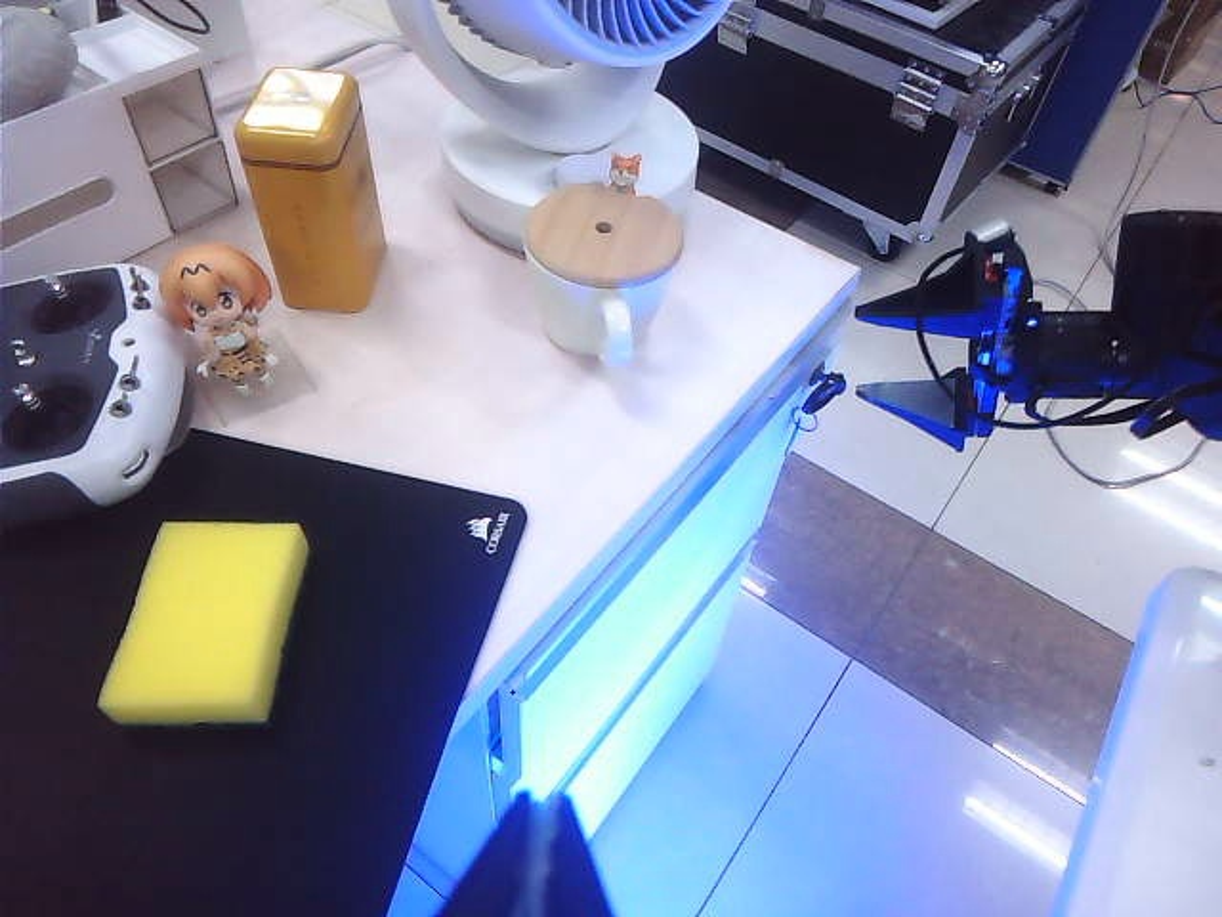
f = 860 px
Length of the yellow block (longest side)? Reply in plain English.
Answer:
The true length of the yellow block, not its pixel size, is 10.3 centimeters.
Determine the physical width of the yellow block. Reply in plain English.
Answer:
From the image, the width of the yellow block is estimated at 7.3 centimeters.
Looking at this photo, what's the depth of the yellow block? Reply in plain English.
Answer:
The yellow block sits 41.5 centimeters from the camera.
